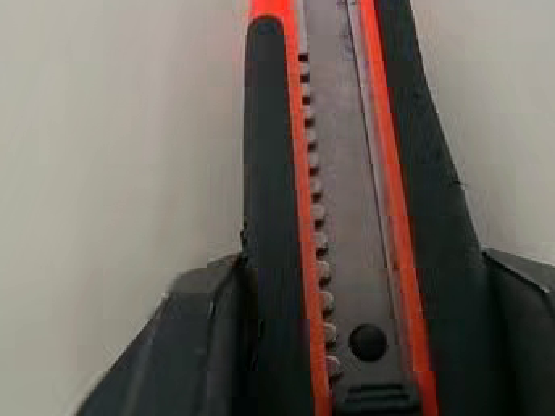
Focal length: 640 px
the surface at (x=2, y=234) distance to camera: 11 cm
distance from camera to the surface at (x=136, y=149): 11 cm
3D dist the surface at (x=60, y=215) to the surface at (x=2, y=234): 1 cm
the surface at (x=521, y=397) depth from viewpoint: 8 cm
